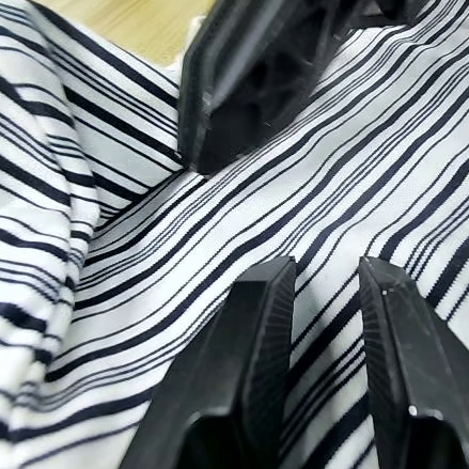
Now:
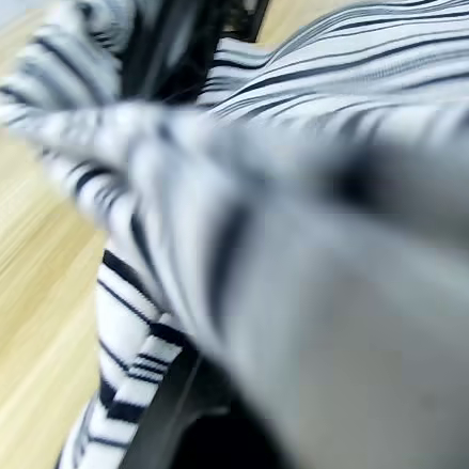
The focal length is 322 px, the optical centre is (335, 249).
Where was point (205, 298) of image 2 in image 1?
out of view
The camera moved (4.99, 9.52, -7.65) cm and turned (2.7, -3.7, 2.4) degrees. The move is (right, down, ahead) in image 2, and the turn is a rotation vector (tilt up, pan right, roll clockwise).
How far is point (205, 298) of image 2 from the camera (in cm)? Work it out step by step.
Match in image 1: out of view, so can't triangulate
Depth ≈ 7.4 cm
